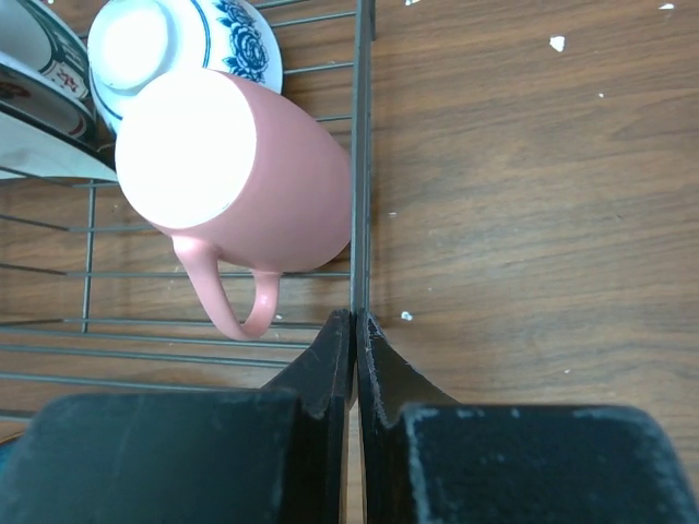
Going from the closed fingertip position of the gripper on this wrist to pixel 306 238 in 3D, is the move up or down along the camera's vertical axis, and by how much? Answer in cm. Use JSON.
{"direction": "up", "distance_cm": 3.1}

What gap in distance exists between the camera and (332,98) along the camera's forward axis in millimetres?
273

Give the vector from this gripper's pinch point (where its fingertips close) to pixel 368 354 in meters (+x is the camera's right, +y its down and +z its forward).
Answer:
(0.004, 0.003, -0.046)

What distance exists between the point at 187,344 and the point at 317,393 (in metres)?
0.238

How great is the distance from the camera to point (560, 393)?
237 mm

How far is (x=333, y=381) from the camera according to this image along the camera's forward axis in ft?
0.283

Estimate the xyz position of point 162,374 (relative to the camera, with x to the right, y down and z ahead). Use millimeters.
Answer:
(-135, 73, 294)

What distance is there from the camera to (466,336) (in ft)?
0.817

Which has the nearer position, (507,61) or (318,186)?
(318,186)

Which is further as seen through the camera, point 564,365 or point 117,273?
point 117,273

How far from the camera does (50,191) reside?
32.1cm

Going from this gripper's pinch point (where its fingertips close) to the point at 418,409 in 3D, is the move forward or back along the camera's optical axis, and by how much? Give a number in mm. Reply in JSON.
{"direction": "back", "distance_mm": 116}

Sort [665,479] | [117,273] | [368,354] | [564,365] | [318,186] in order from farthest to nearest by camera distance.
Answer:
[117,273]
[564,365]
[318,186]
[368,354]
[665,479]

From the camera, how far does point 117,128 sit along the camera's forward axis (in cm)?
22.0

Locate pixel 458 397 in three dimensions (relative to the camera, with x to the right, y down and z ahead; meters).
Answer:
(0.058, 0.075, 0.249)

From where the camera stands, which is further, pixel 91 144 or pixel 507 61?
pixel 507 61

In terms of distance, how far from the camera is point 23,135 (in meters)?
0.206

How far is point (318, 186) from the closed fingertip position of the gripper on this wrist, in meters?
0.059

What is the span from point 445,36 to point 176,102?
0.183 meters

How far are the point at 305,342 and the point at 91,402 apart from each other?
9.45 inches

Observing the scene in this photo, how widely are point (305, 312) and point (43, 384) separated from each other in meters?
0.214

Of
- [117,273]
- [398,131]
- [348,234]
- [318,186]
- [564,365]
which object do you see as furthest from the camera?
[117,273]

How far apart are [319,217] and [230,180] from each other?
0.049 metres

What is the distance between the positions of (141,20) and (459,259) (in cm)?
20.3

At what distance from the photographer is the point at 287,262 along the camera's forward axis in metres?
0.191

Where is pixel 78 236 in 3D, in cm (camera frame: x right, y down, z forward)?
(-20.7, -2.4, 31.4)

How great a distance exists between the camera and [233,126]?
0.141 meters
